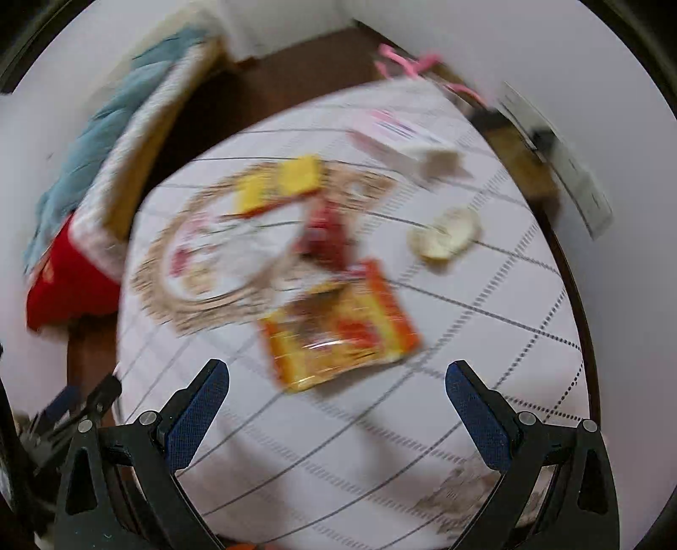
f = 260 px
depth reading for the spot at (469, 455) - 14.6 centimetres
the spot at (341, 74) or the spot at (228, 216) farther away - the spot at (341, 74)
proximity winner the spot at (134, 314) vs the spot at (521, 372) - the spot at (521, 372)
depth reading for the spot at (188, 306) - 26.4 centimetres
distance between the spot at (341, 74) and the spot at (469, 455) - 157.8 centimetres
